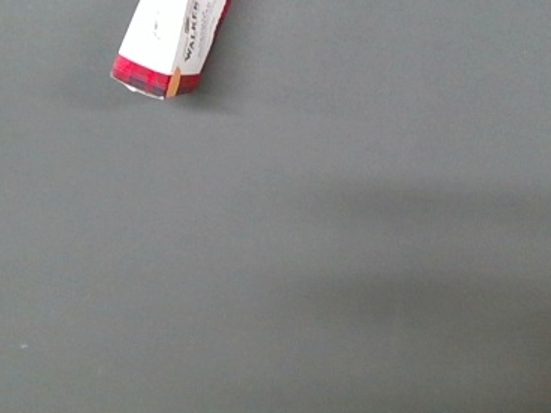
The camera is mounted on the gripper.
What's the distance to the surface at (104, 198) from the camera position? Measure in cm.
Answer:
55.2 centimeters.
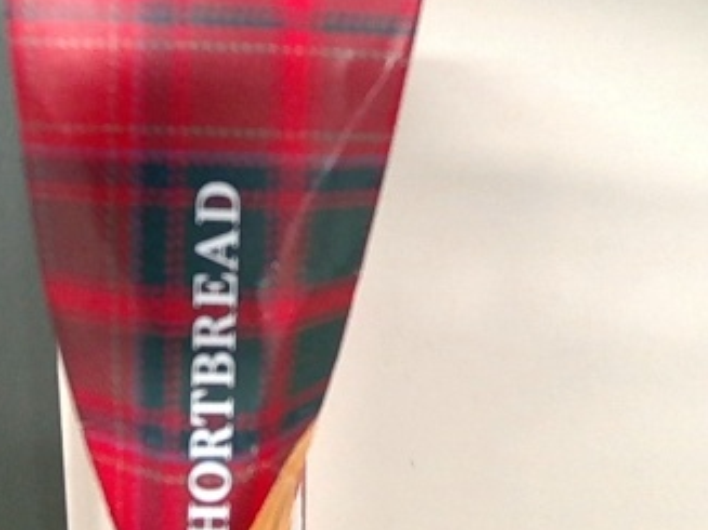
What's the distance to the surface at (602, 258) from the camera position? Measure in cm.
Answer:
33.4 centimeters.
